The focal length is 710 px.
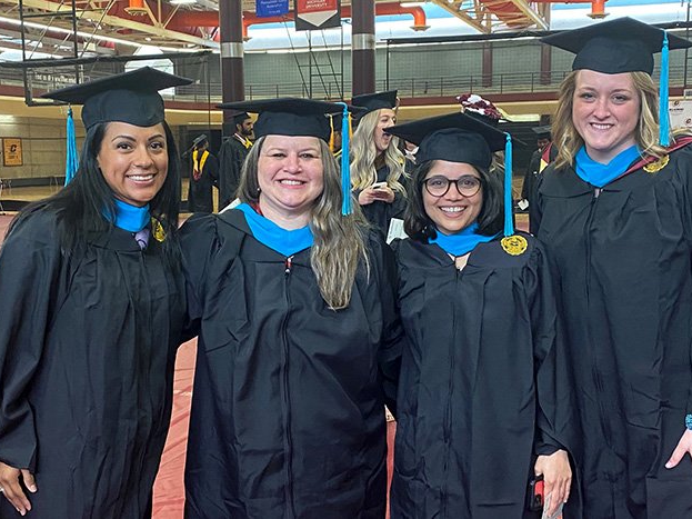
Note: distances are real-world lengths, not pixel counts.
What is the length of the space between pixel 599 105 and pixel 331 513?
54.9 inches

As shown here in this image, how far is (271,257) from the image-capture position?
2024 mm

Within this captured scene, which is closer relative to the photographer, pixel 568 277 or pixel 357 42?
pixel 568 277

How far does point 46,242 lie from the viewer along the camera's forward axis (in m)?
1.85

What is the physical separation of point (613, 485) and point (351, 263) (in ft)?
3.21

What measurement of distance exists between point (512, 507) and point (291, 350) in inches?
29.6

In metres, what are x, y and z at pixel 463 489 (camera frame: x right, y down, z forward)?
(0.33, 0.64, 1.98)

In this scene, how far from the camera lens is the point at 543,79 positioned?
22.2 metres

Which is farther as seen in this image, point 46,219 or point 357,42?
point 357,42

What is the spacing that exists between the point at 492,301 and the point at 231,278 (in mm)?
736

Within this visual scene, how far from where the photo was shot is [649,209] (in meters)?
1.92

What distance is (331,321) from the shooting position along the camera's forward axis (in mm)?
1988

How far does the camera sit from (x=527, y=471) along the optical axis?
6.45 ft

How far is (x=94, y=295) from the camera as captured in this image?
73.7 inches

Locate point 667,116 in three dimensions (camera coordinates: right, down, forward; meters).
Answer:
(0.90, -0.40, 1.99)

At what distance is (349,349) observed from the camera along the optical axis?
2.00 m

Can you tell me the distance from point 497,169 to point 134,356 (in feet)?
3.98

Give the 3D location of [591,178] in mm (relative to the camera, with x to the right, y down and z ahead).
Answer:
(704, -233, 2036)

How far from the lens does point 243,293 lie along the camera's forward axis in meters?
1.99

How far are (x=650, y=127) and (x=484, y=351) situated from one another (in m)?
0.78
